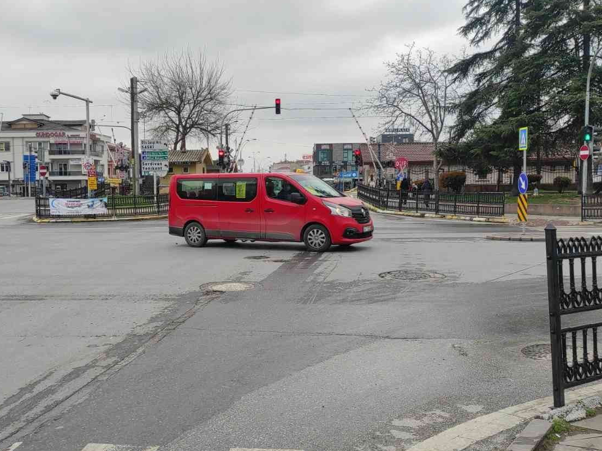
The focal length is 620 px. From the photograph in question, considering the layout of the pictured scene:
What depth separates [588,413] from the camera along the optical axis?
14.6ft

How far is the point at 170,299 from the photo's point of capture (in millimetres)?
9339

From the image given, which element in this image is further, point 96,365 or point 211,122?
point 211,122

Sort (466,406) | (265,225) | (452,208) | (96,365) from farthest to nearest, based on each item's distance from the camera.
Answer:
(452,208), (265,225), (96,365), (466,406)

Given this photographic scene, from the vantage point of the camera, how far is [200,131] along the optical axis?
6023 centimetres

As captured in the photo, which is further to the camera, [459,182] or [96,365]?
[459,182]

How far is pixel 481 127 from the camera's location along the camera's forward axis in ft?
126

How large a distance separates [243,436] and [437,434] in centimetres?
132

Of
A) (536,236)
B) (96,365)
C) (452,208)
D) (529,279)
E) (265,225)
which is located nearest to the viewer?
(96,365)

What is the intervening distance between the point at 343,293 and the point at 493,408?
492 centimetres

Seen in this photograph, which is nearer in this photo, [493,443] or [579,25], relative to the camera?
[493,443]

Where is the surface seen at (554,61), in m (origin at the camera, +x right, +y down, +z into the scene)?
(14.68, -9.51, 36.82)

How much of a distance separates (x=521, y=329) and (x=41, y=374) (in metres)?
5.19

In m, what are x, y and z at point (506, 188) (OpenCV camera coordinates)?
(16.23, -2.90, 50.12)

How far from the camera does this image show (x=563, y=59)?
37000mm

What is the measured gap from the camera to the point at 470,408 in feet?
15.8

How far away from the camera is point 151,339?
6.99 metres

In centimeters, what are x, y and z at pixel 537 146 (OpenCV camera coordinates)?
(1442, -481, 3874)

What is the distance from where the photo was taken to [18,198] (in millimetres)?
66898

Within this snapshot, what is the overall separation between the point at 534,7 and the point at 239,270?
3397 centimetres

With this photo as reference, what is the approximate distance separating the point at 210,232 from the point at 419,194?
18.5 m

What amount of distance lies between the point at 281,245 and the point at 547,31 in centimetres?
2796

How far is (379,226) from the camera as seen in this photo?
2452 cm
